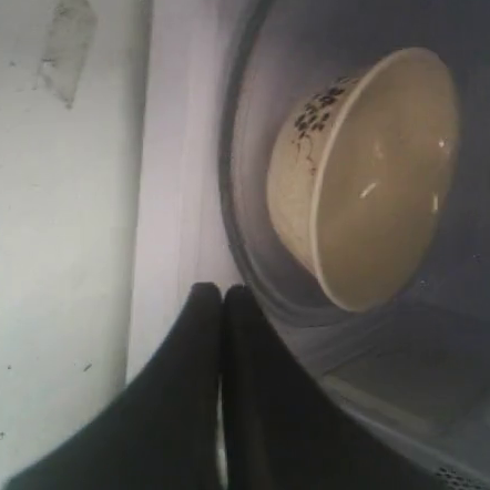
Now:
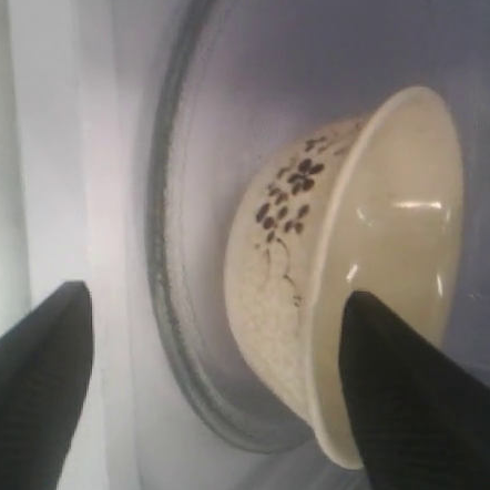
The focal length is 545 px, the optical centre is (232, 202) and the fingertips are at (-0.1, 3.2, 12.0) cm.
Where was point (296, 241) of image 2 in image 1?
[318, 135]
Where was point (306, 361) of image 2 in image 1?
[313, 208]
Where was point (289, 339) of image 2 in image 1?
[305, 197]
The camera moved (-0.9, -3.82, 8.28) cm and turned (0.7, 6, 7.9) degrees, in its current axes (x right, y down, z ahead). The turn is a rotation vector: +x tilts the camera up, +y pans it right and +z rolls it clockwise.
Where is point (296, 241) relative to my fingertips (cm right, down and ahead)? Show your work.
Same point in image 1: (318, 135)
Lens distortion: small
Without the rotation = (318, 135) rotated by (-0.7, -6, -7.9) degrees = (251, 135)
Shift in y = 135 - 241 = -106 px
Pixels from centre = 135 - 202 = -67 px
Depth = (focal length × move down - pixels from centre × move ahead) / shift = (545 × (-3.82) - (-67) × 8.28) / (-106) = (-2081.9 - (-554.76)) / (-106) = -1527.14 / (-106) = 14.4 cm
Right of the camera = (x - centre x) × depth / focal length = (296 - 232) × 14.4 / 545 = 1.7 cm
Down from the camera = (y - centre y) × depth / focal length = (241 - 202) × 14.4 / 545 = 1.0 cm
Offset = (right, down, depth) - fingertips = (1.7, 1.0, 14.4) - (-0.1, 3.2, 12.0) = (1.8, -2.2, 2.4) cm
Would closing now pinch that exact spot? no
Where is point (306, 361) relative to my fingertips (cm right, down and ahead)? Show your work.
Same point in image 1: (313, 208)
Lens distortion: small
Without the rotation = (313, 208) rotated by (-0.7, -6, -7.9) degrees = (256, 207)
Shift in y = 207 - 361 = -154 px
Pixels from centre = 207 - 202 = 5 px
Depth = (focal length × move down - pixels from centre × move ahead) / shift = (545 × (-3.82) - 5 × 8.28) / (-154) = (-2081.9 - 41.4) / (-154) = -2123.3 / (-154) = 13.8 cm
Right of the camera = (x - centre x) × depth / focal length = (306 - 232) × 13.8 / 545 = 1.9 cm
Down from the camera = (y - centre y) × depth / focal length = (361 - 202) × 13.8 / 545 = 4.0 cm
Offset = (right, down, depth) - fingertips = (1.9, 4.0, 13.8) - (-0.1, 3.2, 12.0) = (2.0, 0.8, 1.8) cm
Would closing now pinch that exact spot? maybe
